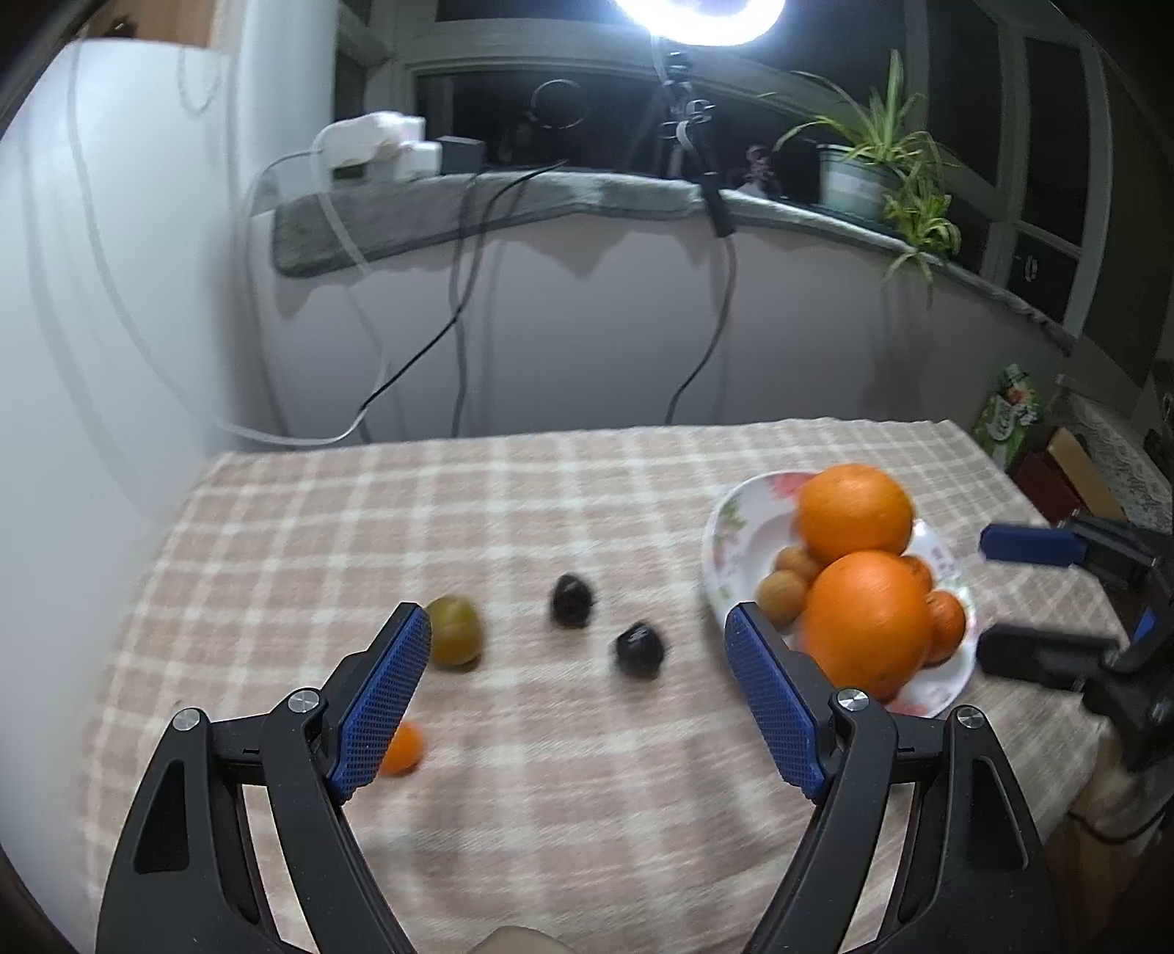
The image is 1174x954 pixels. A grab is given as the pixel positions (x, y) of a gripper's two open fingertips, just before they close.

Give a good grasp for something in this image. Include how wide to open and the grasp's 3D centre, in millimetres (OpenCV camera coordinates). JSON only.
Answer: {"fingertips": [[613, 623], [667, 688]], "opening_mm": 43, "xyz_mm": [29, 79, 201]}

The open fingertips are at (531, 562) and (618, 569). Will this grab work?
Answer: No

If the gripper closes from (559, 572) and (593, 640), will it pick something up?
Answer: Yes

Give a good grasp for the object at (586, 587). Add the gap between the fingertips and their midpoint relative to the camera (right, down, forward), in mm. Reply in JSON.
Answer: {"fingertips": [[529, 602], [615, 608]], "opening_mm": 43, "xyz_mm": [-3, 59, 222]}

